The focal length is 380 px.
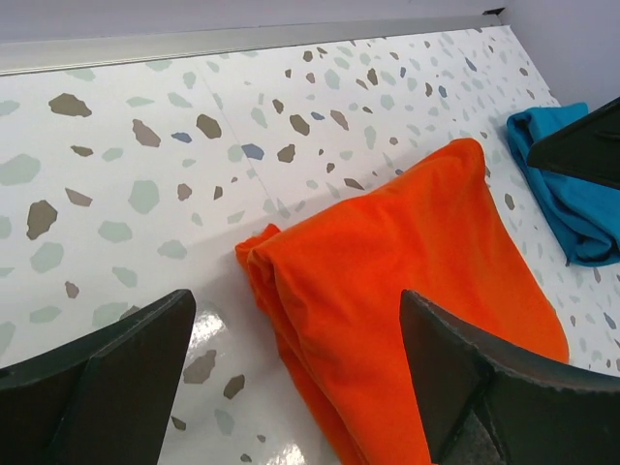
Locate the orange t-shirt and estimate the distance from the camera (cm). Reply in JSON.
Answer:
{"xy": [407, 263], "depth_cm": 22.6}

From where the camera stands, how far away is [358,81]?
337mm

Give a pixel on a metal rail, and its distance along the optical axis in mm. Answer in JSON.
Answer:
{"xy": [243, 41], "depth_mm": 288}

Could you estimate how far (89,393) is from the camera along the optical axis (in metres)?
0.078

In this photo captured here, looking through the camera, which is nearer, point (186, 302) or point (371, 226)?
point (186, 302)

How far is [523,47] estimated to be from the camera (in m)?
0.592

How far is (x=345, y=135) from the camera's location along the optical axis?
30.5 cm

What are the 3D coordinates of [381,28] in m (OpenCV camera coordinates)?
(0.067, -0.213, 0.386)

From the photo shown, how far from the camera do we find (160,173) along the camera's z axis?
0.220m

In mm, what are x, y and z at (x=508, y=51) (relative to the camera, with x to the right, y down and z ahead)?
(265, -253, 515)

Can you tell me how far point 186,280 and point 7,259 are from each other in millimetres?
80

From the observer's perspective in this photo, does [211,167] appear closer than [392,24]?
Yes

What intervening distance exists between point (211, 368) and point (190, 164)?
121mm

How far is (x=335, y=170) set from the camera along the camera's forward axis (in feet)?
0.940

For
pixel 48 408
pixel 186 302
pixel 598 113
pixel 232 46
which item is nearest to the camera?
pixel 48 408

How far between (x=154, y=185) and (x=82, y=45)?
0.324 feet

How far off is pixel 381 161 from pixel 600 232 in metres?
0.244

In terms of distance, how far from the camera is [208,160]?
9.40 inches

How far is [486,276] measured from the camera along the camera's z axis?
26.1cm
